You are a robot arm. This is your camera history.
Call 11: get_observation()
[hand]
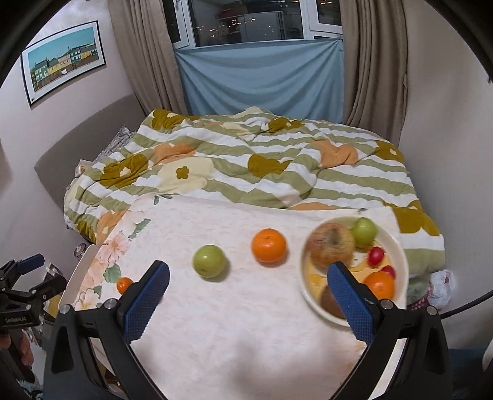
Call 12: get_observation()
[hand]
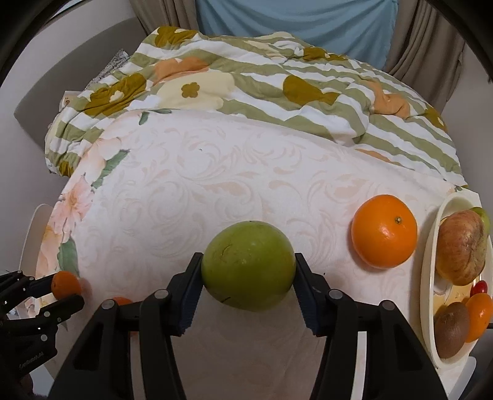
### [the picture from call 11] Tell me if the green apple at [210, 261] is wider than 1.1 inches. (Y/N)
Y.

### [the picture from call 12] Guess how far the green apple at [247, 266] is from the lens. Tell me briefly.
3.6 inches.

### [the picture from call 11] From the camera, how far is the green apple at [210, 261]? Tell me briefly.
Depth: 10.9 inches.

